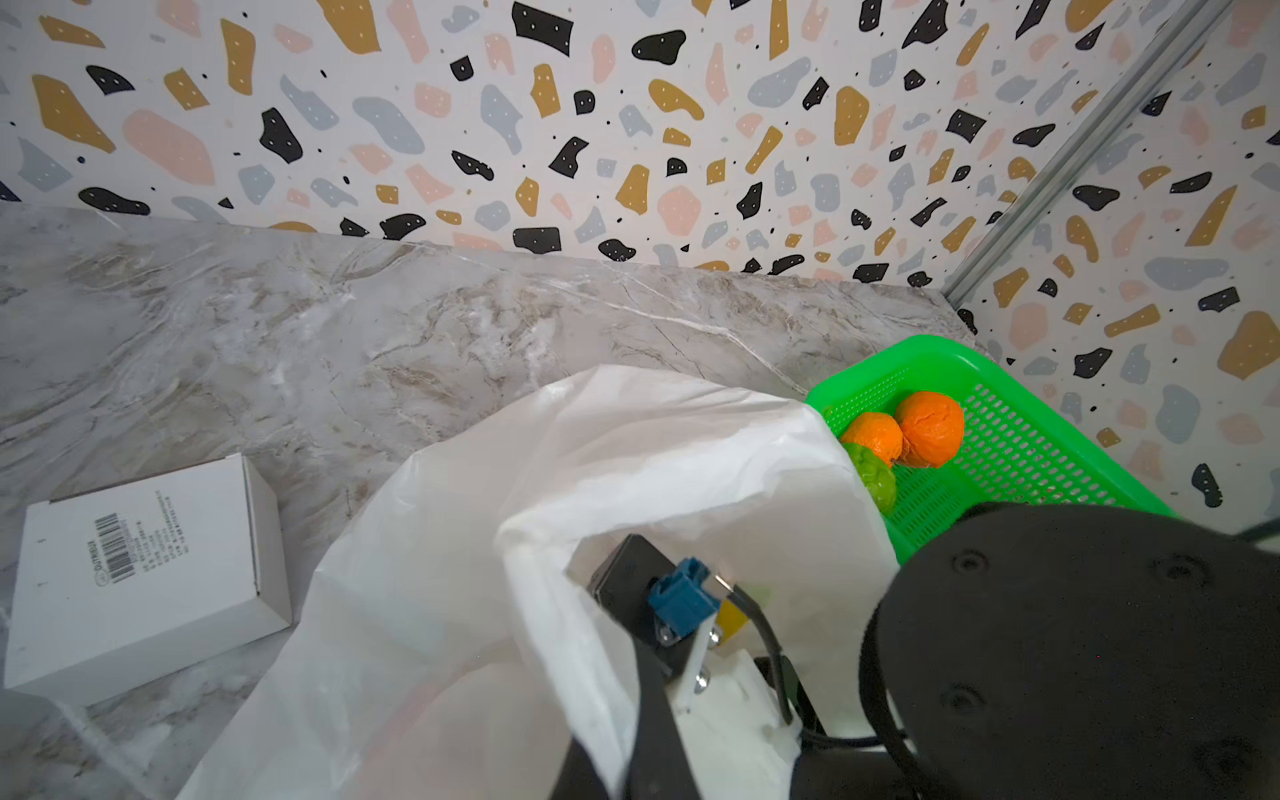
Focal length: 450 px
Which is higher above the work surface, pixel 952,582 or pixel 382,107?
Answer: pixel 952,582
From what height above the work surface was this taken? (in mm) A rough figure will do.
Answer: 325
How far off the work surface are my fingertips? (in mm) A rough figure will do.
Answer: 222
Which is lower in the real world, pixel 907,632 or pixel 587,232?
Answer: pixel 587,232
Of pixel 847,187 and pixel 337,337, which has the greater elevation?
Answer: pixel 847,187
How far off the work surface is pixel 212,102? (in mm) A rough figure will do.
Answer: 98
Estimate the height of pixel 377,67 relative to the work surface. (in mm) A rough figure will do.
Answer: 144
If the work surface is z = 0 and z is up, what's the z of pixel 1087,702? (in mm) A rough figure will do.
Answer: 265
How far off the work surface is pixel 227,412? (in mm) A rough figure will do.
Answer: 0
